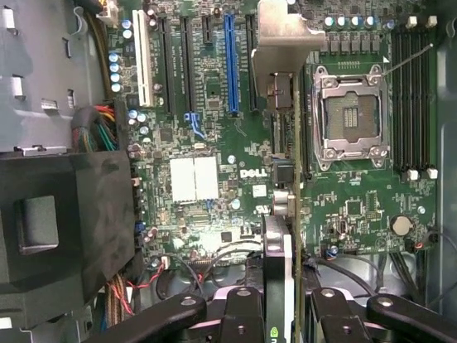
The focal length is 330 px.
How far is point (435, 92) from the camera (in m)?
0.330
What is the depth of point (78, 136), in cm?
24.4
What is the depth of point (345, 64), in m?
0.321
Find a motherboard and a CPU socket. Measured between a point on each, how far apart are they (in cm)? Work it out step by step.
Motherboard: pixel (209, 142), depth ≈ 32.0 cm
CPU socket: pixel (350, 112), depth ≈ 32.4 cm
Gap across the image ≈ 14.3 cm
Depth gap = 32.4 - 32.0 = 0.4 cm
Straight-line distance = √(gap across the image² + depth gap²) = √(14.3² + 0.4²) = 14.3 cm
